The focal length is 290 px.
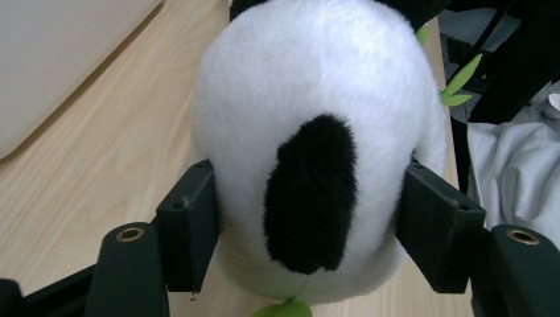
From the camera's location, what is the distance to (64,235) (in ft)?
0.57

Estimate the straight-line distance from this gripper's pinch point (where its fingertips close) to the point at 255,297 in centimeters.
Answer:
9.7

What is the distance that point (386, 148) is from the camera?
76mm

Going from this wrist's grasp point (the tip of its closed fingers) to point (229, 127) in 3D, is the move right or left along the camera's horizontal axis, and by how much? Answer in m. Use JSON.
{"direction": "left", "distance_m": 0.024}

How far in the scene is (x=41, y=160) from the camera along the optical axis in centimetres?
19.6

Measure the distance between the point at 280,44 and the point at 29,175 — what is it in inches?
8.12

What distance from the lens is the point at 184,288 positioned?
7.2 cm

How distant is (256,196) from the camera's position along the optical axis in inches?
3.21

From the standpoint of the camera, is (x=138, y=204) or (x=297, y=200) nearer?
(x=297, y=200)

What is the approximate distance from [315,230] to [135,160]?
0.560ft

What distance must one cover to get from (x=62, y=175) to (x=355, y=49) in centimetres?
20.7

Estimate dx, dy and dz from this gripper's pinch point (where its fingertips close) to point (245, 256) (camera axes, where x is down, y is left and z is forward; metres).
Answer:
(0.025, 0.021, -0.019)

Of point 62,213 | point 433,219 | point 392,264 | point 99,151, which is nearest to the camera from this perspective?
point 433,219

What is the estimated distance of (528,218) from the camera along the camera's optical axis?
0.24m

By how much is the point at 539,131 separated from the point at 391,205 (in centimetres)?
36.4

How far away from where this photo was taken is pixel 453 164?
0.23 meters

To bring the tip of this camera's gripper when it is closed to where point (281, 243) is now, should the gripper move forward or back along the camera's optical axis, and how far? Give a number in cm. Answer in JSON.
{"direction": "back", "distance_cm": 3.1}

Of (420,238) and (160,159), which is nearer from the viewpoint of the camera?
(420,238)

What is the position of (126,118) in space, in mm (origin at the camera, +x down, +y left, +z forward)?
(-31, 118, 219)

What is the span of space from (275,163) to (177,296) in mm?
132

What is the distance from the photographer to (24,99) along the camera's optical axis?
0.18m

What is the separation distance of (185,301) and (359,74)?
0.16 metres

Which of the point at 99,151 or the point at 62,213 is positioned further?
the point at 99,151

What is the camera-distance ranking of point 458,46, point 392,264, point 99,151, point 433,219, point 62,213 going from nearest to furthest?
point 433,219 < point 392,264 < point 62,213 < point 99,151 < point 458,46

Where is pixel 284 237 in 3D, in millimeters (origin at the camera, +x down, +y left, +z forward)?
(22, -1, 81)

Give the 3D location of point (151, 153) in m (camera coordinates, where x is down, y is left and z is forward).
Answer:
(-0.003, 0.093, 0.207)

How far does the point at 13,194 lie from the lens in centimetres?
18.2
